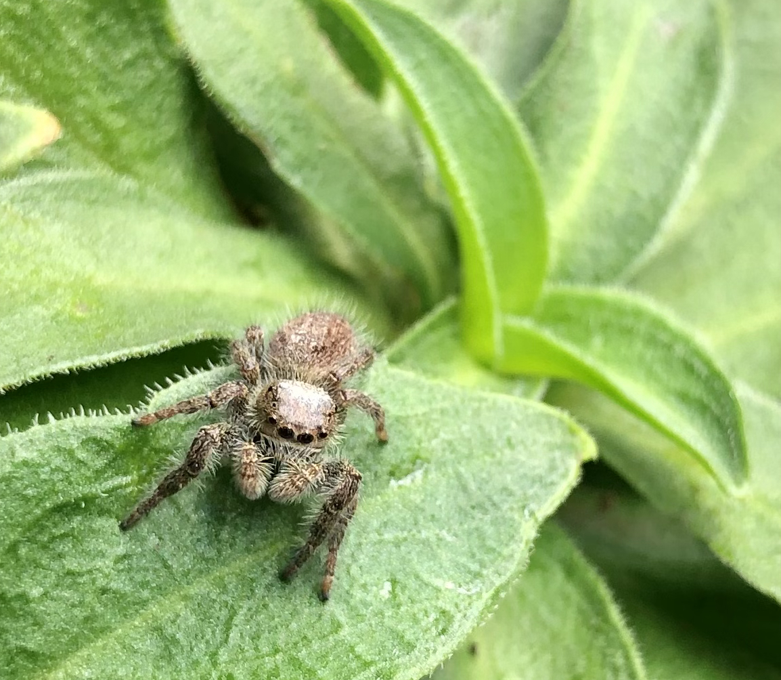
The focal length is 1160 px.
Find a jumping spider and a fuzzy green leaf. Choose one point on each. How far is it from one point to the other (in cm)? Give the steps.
Jumping spider: pixel (283, 427), depth ≈ 5.2 cm
Fuzzy green leaf: pixel (635, 368), depth ≈ 5.5 cm
Gap in the image plane ≈ 1.7 cm
Depth gap = 5.5 − 5.2 = 0.3 cm
Distance = √(gap in the image plane² + depth gap²) = √(1.7² + 0.3²) = 1.7 cm
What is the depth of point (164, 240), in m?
0.054
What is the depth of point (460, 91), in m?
0.055
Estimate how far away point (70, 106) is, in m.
0.054
